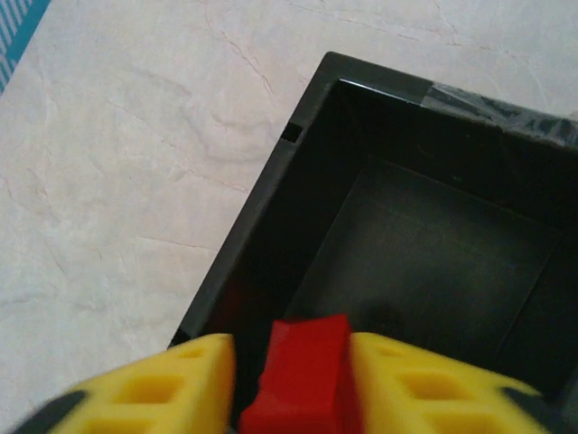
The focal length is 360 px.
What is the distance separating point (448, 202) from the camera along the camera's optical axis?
0.587 ft

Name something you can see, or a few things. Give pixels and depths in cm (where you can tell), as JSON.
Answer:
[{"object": "red lego", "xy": [302, 362]}, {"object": "black bin", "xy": [271, 208], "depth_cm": 13.6}]

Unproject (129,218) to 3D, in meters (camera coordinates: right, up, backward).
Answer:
(-0.115, 0.000, -0.262)

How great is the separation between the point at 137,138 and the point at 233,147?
8.8 cm

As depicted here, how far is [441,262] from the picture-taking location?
17.5cm

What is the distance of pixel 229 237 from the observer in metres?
0.14

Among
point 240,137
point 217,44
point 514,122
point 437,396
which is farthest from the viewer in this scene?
point 217,44

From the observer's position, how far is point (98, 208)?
0.906 feet

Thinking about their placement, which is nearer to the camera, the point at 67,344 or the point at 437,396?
the point at 437,396

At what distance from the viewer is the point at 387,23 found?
0.699 ft

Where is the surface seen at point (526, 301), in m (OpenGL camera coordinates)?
(0.109, -0.037, -0.158)

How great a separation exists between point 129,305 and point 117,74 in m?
0.19

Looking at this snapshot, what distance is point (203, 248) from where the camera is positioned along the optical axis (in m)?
0.23

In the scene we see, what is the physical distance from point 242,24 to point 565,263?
0.24 metres

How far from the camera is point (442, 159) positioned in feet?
0.50

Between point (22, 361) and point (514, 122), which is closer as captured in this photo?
point (514, 122)

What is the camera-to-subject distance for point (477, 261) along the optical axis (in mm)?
169
